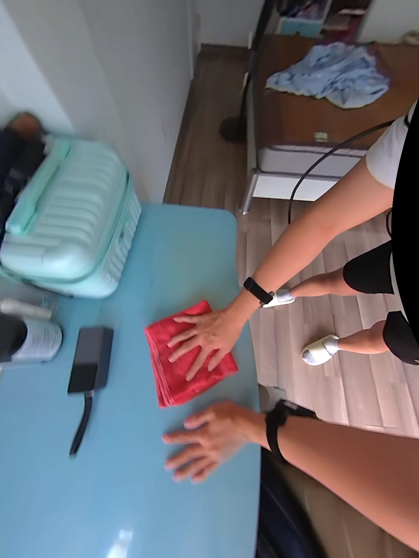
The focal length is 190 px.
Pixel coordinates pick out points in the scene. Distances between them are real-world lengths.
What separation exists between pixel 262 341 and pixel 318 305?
455 millimetres

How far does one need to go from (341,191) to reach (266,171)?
3.477ft

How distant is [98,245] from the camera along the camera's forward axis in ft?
1.178

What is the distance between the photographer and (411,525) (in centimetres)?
16.0

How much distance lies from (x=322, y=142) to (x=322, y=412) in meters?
1.464

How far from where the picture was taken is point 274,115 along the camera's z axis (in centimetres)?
118.4

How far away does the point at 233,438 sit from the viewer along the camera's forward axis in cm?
34.7

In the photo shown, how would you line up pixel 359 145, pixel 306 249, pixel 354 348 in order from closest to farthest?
pixel 306 249
pixel 354 348
pixel 359 145

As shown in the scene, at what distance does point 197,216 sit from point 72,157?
1.039 ft

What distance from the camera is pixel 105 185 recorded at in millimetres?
375

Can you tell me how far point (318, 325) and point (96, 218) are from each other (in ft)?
4.403

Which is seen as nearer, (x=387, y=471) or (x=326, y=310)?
(x=387, y=471)

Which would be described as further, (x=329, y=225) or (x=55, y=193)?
(x=55, y=193)

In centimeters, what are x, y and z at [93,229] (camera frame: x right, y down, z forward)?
(-21.7, -9.2, 34.7)

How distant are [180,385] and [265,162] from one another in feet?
4.105

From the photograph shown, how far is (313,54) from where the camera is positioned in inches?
41.25

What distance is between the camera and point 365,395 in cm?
105.4

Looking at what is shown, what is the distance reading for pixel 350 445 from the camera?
0.718ft

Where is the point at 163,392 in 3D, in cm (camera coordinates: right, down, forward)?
(-9.5, 23.6, 38.7)

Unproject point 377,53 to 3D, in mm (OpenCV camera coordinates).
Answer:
(1085, -1463, 1203)

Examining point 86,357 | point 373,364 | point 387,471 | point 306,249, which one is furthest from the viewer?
point 373,364

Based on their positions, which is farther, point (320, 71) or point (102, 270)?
point (320, 71)

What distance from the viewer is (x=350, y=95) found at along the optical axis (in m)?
1.057
